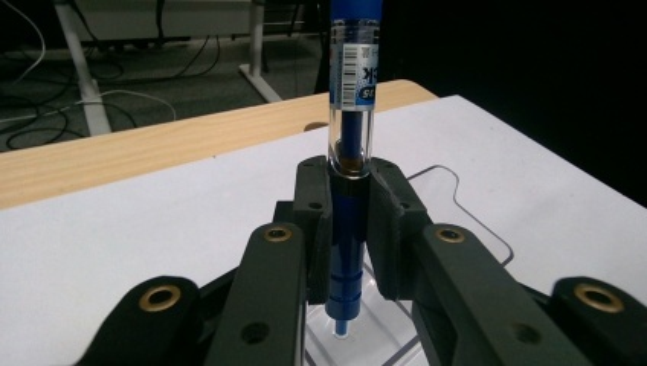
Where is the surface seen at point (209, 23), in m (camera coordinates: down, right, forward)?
(-0.708, -0.506, 1.459)

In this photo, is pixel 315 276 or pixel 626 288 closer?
pixel 315 276

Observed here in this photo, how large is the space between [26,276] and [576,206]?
0.491 meters

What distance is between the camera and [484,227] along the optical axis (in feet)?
0.609

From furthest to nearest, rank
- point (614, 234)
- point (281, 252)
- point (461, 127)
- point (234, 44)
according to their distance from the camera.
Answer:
point (234, 44)
point (461, 127)
point (614, 234)
point (281, 252)

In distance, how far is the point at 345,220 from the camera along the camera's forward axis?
0.101 m

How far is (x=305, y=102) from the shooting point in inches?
18.15

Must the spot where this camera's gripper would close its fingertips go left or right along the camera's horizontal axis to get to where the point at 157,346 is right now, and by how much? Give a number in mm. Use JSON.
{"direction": "left", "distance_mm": 35}

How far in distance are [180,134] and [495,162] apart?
36.5 centimetres

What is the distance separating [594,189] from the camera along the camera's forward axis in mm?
394

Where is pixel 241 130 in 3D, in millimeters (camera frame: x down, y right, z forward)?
(-62, -96, 389)

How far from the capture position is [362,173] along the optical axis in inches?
3.92

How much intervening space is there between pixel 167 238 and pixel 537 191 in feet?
1.242

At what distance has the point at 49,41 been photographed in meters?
1.388

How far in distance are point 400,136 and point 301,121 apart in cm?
12.6

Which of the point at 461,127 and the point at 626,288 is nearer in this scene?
the point at 626,288

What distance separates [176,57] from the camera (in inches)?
72.17

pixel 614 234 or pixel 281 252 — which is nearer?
pixel 281 252

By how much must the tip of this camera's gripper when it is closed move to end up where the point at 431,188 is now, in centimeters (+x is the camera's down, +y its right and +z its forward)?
(-0.4, 5.4, 8.2)

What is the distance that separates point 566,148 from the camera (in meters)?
0.601

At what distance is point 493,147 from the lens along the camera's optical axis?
42.3 cm

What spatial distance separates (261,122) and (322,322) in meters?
0.266

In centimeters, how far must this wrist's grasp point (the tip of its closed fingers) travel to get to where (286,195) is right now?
18.7

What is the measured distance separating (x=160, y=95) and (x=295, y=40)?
1119 mm

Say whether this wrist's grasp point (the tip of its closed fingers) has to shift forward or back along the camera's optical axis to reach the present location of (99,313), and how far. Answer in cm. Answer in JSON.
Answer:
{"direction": "forward", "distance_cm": 8.5}

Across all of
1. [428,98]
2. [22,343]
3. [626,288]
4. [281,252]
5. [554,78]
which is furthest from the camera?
[554,78]

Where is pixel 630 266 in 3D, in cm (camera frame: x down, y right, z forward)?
(7.8, 28.7, 30.8)
